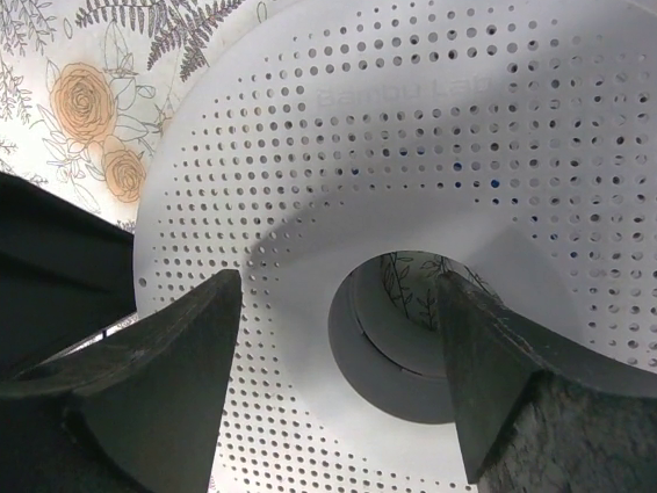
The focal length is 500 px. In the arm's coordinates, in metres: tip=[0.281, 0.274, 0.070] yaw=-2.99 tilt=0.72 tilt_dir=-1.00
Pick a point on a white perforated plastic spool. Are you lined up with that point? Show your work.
White perforated plastic spool: pixel (463, 113)
Spot straight below the gripper: (337, 281)
Gap right in the picture ≈ 0.035 m
Gap up in the picture ≈ 0.049 m
Picture right, in the arm's axes = (cos(yaw), sin(yaw)) = (cos(-2.99), sin(-2.99)) = (-0.989, -0.151)
Picture up, in the arm's axes = (-sin(yaw), cos(yaw)) = (0.151, -0.989)
Move = gap right × picture right + gap up × picture up = 0.035 × (-0.989, -0.151) + 0.049 × (0.151, -0.989) = (-0.027, -0.054) m
Target = tip + move = (0.281, 0.274) + (-0.027, -0.054) = (0.254, 0.220) m
Length of the move = √((-0.027)² + (-0.054)²) = 0.060 m
Lined up (within 0.02 m)? 0.060 ≥ 0.02, so no
